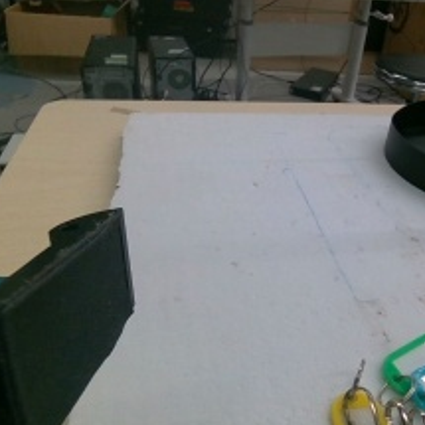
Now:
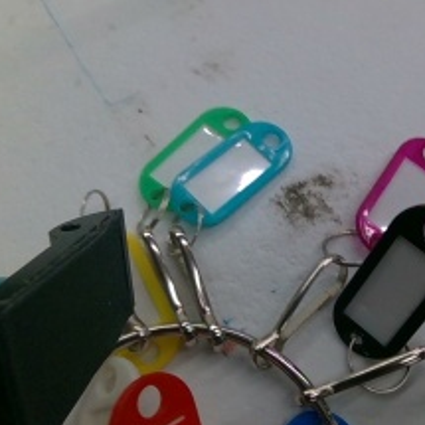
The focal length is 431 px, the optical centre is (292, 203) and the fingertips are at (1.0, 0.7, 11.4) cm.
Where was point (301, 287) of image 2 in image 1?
out of view
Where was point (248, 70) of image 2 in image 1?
out of view
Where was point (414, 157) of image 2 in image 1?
out of view
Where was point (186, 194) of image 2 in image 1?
[422, 388]
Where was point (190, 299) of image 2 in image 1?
out of view
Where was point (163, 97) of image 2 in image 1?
[396, 309]
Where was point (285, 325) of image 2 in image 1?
out of view
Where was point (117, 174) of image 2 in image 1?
[362, 353]
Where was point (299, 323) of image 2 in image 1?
out of view
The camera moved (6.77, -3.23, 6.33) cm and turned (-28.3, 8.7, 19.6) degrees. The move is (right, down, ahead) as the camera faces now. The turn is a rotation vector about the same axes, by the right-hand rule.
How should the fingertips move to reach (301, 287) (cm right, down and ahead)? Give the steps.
Match in image 1: out of view, so can't triangulate
Estimated depth ≈ 12.3 cm
Right of the camera = (x - centre x) · depth / focal length = (301 - 292) · 12.3 / 431 = 0.3 cm
Down from the camera = (y - centre y) · depth / focal length = (287 - 203) · 12.3 / 431 = 2.4 cm
Offset = (right, down, depth) - fingertips = (0.3, 2.4, 12.3) - (1.0, 0.7, 11.4) = (-0.7, 1.7, 0.9) cm
Is that point where the fingertips would close? no
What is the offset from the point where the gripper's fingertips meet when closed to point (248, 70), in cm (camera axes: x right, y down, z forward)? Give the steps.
Match in image 1: out of view, so can't triangulate
Estimated depth ≈ 17.6 cm
Right of the camera = (x - centre x) · depth / focal length = (248 - 292) · 17.6 / 431 = -1.8 cm
Down from the camera = (y - centre y) · depth / focal length = (70 - 203) · 17.6 / 431 = -5.4 cm
Offset = (right, down, depth) - fingertips = (-1.8, -5.4, 17.6) - (1.0, 0.7, 11.4) = (-2.8, -6.1, 6.2) cm
Is that point where the fingertips would close? no
